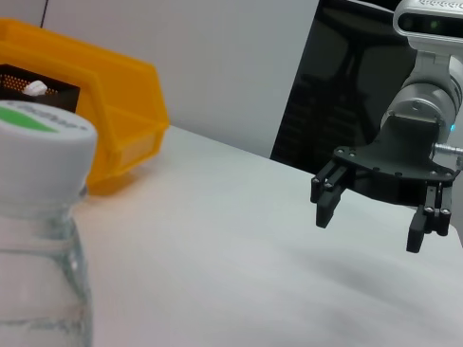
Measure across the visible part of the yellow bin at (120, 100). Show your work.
Real size ≈ 20.8 cm
Opposite edges: (28, 25), (150, 157)
Size in pixels = √((150 - 28)² + (157 - 25)²) = 180 px
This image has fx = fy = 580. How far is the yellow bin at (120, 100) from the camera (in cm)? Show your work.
Depth = focal length × real size / size in pixels = 580 × 20.8 / 180 = 67.0 cm
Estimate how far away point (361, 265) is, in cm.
57.9
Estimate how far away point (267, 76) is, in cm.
87.7
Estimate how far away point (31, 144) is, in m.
0.146
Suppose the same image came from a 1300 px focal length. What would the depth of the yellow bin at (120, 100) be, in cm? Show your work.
Depth = focal length × real size / size in pixels = 1300 × 20.8 / 180 = 150.2 cm
